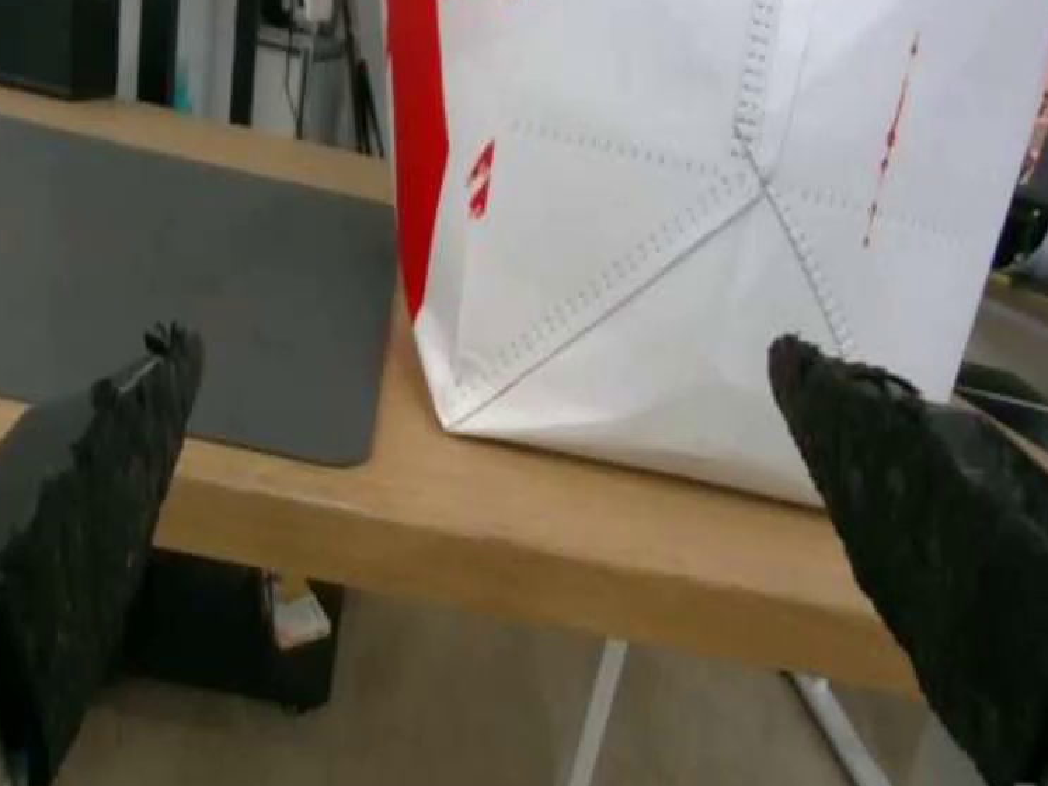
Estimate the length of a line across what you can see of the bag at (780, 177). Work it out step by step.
Actual size ≈ 24.0 cm
Edges: (397, 177), (1017, 177)
Size in the image = 1017 - 397 = 620 px
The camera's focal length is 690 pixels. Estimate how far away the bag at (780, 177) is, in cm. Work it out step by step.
Distance from the camera = focal length * actual size / size in the image = 690 * 24.0 / 620 = 26.7 cm
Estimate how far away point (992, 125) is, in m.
0.247
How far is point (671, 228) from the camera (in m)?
0.254
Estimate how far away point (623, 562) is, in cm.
22.6
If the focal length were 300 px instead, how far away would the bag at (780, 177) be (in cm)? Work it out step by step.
Distance from the camera = focal length * actual size / size in the image = 300 * 24.0 / 620 = 11.6 cm
